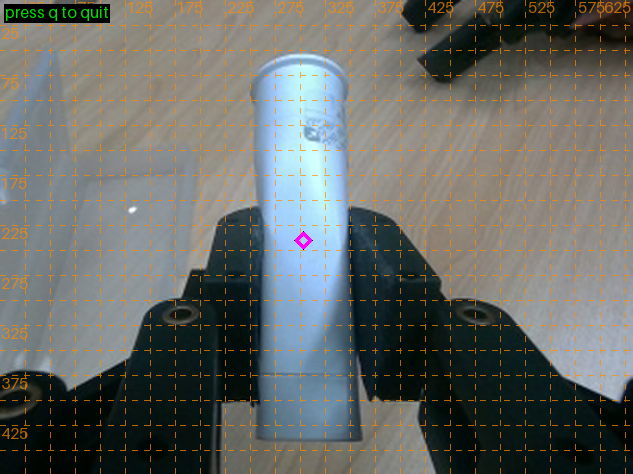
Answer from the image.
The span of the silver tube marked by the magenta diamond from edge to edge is 0.02 meters.
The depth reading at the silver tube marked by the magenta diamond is 0.10 meters.
